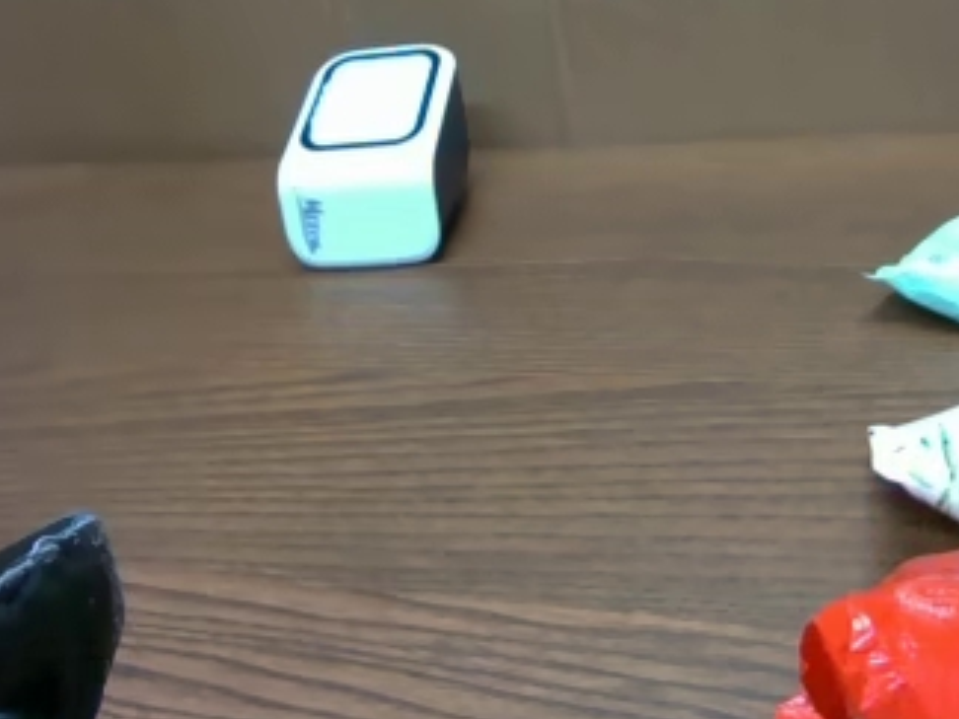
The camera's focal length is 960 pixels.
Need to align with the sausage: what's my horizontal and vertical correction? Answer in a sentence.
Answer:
In the plane perpendicular to the gripper's axis, the tool must move to align with the sausage by 7.5 cm right and 10.8 cm down.
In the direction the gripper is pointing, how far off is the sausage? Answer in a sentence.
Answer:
Along where the gripper points, the separation between its tips and the sausage is 8.2 cm.
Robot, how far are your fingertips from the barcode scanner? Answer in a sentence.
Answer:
Measured at the fingertips, my distance to the barcode scanner is 44.0 cm.
